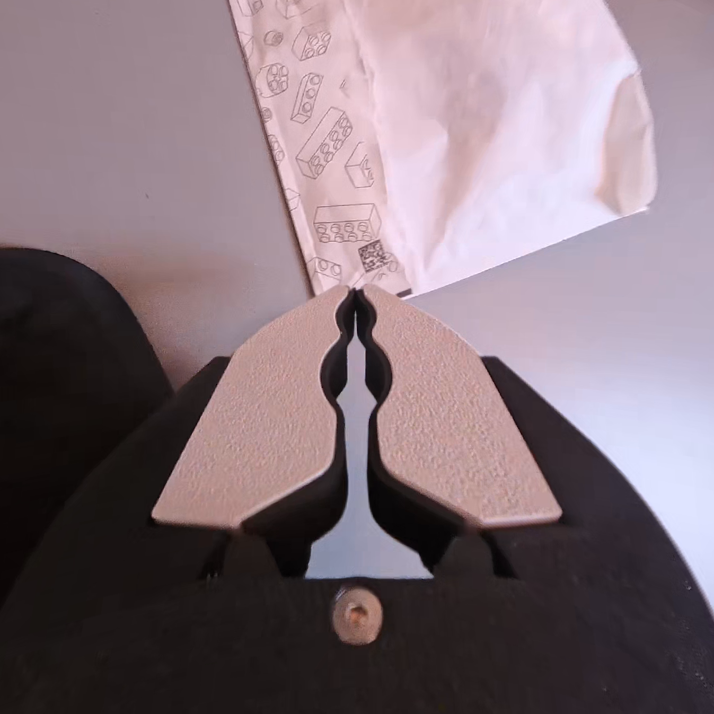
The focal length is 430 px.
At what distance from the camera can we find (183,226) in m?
0.174

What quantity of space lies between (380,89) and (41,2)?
151 mm

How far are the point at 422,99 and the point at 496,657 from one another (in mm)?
189

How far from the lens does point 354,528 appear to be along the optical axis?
7.02 inches

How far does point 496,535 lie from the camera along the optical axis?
0.065 meters

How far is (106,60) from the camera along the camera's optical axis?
0.568 feet

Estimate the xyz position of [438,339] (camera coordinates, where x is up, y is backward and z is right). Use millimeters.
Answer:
(5, -101, 19)

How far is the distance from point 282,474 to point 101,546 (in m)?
0.027

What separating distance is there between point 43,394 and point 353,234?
12.9 centimetres

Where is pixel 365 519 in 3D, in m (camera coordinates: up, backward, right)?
(-0.064, -0.179, 0.003)

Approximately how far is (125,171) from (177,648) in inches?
7.14

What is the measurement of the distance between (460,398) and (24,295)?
0.503 ft

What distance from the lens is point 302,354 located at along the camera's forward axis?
96mm

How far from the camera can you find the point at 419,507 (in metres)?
0.070

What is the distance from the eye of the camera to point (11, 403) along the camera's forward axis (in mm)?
145

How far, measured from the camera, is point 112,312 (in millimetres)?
157

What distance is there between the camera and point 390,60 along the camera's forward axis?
17.3 cm

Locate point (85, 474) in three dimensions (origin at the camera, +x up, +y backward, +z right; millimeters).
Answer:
(-38, -147, -91)
